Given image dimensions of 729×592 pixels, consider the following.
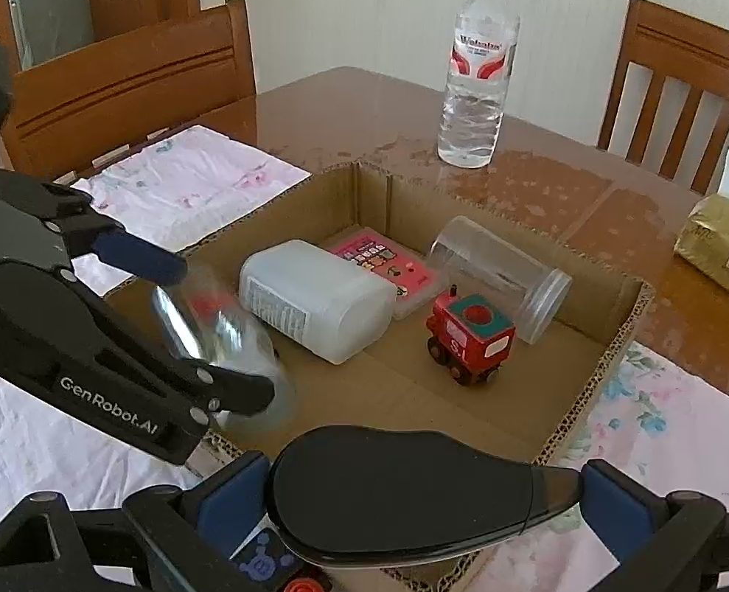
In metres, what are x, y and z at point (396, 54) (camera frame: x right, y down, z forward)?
(0.079, -0.721, 1.523)

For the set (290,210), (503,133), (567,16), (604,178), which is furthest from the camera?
(567,16)

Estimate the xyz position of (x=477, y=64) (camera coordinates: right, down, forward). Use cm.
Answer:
(10.4, -22.6, 49.1)

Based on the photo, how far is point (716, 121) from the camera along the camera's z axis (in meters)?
0.965

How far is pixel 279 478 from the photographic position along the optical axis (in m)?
0.125

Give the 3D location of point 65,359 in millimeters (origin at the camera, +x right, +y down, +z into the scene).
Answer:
(-85, 16, 138)

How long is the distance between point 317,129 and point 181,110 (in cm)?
22.0

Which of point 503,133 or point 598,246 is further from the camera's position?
point 503,133

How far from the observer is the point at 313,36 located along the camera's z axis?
66.79 inches

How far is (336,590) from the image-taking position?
24.8 centimetres

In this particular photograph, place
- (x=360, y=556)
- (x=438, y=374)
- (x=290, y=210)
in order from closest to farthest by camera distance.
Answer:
(x=360, y=556) < (x=438, y=374) < (x=290, y=210)

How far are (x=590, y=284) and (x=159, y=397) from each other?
288mm

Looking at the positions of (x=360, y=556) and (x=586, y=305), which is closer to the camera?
(x=360, y=556)

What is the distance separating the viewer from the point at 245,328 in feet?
0.770

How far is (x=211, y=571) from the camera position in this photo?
6.6 centimetres

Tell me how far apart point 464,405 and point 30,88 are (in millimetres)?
621

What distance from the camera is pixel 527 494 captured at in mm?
120

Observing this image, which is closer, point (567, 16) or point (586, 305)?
point (586, 305)

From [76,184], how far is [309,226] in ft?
1.050

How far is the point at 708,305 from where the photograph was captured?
0.413 m

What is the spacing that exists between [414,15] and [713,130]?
0.862 m

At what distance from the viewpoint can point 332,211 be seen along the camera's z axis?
43.9 cm

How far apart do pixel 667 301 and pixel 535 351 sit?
0.155m
